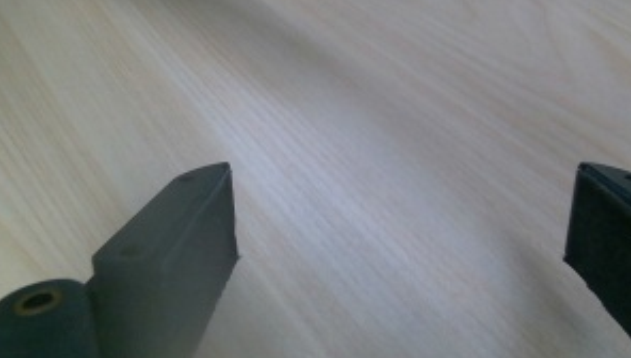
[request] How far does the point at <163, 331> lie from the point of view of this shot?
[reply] 67 mm
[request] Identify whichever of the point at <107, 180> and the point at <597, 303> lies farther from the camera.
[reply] the point at <107, 180>
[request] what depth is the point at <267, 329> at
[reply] 115 mm
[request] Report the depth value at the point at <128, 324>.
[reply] 66 mm
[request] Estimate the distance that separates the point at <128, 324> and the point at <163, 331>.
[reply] 5 mm
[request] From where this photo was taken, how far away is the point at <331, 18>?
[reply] 166 mm
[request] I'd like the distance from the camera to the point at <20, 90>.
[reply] 165 mm
